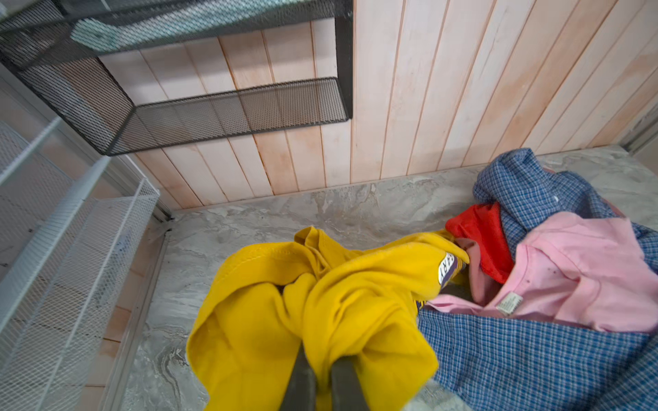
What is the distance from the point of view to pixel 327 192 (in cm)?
55.7

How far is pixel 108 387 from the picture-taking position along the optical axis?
1.377 ft

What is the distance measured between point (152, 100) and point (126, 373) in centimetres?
43.6

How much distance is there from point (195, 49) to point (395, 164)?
1.459ft

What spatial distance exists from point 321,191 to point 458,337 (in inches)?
14.64

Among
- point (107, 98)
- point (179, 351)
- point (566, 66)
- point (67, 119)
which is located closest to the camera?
point (67, 119)

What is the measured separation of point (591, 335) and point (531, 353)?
0.185ft

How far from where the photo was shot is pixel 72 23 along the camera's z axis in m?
0.231

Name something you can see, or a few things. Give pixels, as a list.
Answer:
- cloth [338,302]

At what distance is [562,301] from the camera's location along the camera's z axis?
278mm

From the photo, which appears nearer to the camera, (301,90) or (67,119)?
(67,119)

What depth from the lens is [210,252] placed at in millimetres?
501

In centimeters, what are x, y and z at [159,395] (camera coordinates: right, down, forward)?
(-26.1, 27.5, 36.5)

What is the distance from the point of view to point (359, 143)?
50.7 centimetres

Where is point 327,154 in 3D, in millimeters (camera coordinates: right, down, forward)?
(9, -118, 518)

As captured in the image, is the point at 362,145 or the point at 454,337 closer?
the point at 454,337

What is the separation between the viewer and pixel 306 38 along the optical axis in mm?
355

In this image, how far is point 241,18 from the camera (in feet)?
0.755
